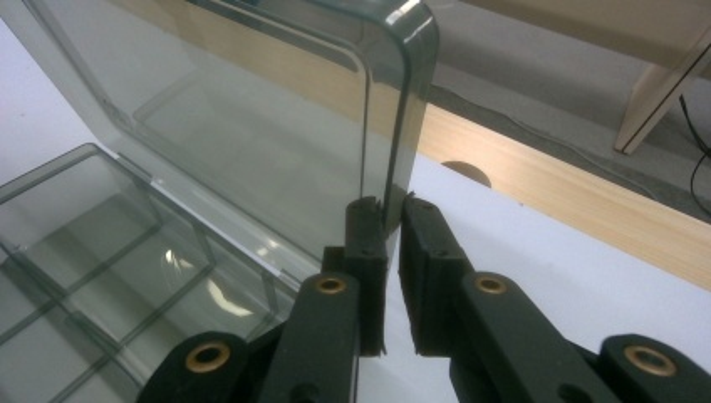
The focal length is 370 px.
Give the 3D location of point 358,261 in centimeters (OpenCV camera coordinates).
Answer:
(0.1, 1.2, 7.7)

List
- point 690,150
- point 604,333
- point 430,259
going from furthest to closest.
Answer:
point 690,150, point 604,333, point 430,259

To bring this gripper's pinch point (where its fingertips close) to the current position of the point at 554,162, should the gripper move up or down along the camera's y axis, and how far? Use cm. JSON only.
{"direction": "up", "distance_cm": 4.5}

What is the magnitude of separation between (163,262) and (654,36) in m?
1.40

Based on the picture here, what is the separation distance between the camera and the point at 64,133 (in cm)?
27.7

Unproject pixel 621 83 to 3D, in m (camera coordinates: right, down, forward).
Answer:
(1.195, -0.535, 1.613)

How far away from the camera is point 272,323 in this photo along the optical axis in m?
0.19

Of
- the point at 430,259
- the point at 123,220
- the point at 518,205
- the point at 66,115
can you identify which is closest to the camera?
the point at 430,259

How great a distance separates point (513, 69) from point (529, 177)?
1534mm

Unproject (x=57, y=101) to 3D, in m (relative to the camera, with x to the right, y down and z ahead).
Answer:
(-0.246, -0.084, 0.300)

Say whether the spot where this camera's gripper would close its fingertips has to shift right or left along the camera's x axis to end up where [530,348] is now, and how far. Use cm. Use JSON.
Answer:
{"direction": "right", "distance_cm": 1.7}

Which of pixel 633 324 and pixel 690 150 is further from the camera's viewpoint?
pixel 690 150

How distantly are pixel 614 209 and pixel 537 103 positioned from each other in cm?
134.6

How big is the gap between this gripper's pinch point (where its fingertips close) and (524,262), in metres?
0.16

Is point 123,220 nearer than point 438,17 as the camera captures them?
Yes

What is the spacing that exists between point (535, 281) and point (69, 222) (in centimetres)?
29.0

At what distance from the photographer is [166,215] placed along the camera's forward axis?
0.21m

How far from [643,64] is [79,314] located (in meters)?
2.30

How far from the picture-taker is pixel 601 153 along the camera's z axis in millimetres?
1281

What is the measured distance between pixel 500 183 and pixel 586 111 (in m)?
1.44

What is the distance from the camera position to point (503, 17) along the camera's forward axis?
1.97m

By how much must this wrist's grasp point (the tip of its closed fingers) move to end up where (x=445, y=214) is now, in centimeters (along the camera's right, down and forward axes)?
(5.4, 0.0, 14.0)

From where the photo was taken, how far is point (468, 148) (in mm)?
330

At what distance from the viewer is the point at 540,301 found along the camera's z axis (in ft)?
0.70

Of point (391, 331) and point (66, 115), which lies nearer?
point (391, 331)

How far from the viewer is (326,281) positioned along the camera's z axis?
7.1cm

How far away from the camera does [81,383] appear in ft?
0.55
